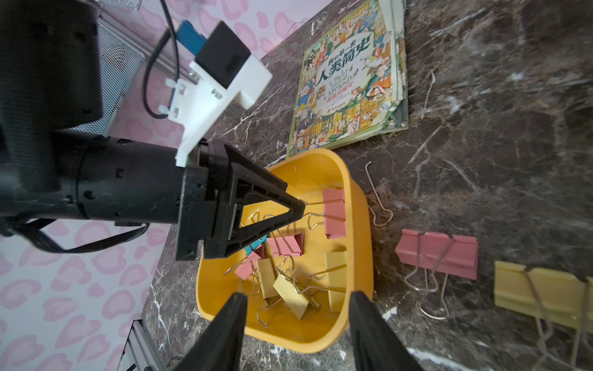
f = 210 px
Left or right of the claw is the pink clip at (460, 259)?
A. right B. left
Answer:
A
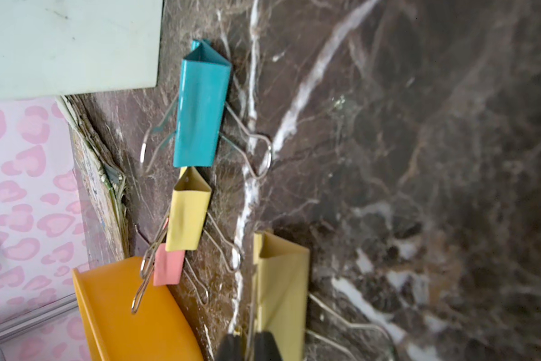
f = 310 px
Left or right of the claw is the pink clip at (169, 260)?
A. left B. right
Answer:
A
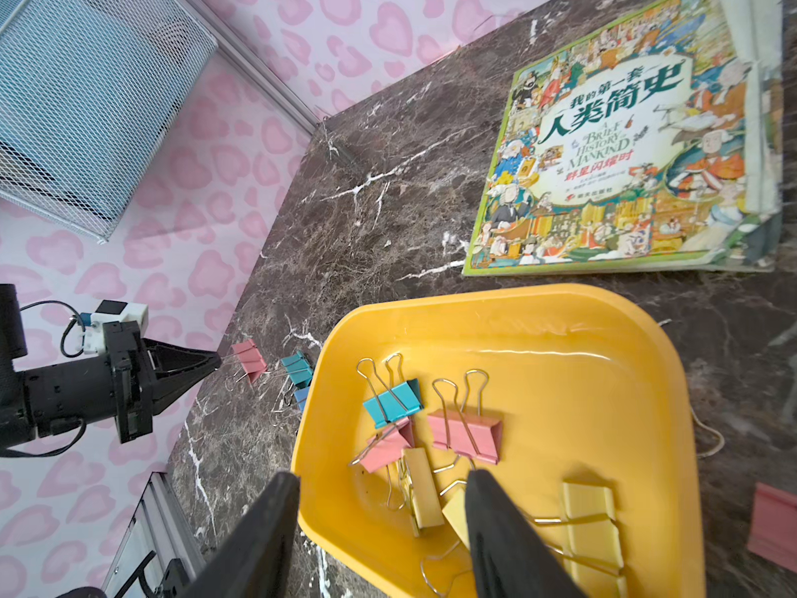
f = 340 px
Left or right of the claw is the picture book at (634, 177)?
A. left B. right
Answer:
B
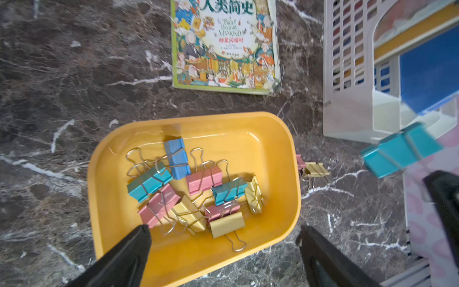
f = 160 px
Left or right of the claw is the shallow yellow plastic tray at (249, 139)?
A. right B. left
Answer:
A
